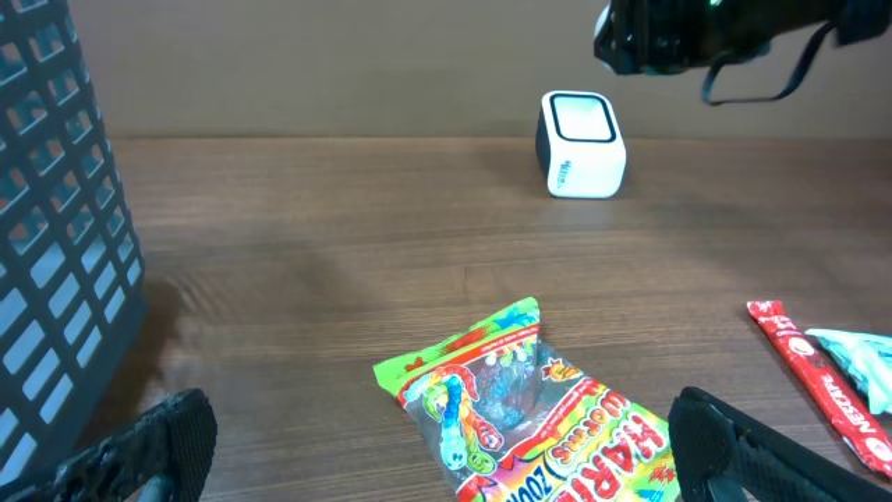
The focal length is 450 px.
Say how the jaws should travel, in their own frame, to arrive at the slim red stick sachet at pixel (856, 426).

Using the gripper's own axes, the move from the fingertips to the slim red stick sachet at pixel (856, 426) is 28.8cm to the right, 17.5cm down and 15.8cm forward.

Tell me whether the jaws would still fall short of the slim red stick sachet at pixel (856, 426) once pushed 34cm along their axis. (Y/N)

N

